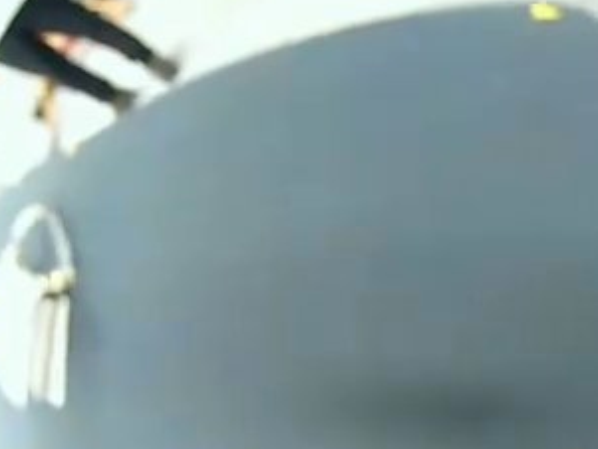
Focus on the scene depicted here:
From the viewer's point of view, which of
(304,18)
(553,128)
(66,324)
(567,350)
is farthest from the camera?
(304,18)

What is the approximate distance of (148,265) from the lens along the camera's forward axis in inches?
14.09

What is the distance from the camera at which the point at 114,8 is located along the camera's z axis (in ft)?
8.221

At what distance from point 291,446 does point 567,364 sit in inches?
6.78

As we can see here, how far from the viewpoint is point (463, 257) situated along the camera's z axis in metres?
0.213

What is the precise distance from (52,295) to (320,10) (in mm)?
1377

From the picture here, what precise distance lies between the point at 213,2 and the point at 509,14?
202.1 cm

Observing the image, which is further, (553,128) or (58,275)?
(58,275)

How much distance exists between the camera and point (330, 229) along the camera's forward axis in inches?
10.35

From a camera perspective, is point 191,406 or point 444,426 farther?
point 191,406

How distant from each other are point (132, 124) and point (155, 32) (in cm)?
206.8

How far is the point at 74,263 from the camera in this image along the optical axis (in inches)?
17.57

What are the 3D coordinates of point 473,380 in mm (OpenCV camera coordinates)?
(88, 79, 192)

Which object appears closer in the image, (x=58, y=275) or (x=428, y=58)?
(x=428, y=58)

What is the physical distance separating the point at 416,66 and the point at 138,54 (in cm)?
185.3

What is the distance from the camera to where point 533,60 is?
0.221 metres

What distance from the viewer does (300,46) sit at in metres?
0.328

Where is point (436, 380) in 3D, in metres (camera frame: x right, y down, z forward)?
(0.071, 0.082, 0.203)

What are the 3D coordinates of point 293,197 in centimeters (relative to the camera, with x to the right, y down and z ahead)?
(-0.4, -1.8, 28.6)

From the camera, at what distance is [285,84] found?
323 millimetres

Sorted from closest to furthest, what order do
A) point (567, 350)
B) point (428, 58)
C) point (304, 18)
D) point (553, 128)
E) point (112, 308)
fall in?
point (567, 350)
point (553, 128)
point (428, 58)
point (112, 308)
point (304, 18)

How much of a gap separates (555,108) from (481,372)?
157mm

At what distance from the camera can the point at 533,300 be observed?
18.7 cm
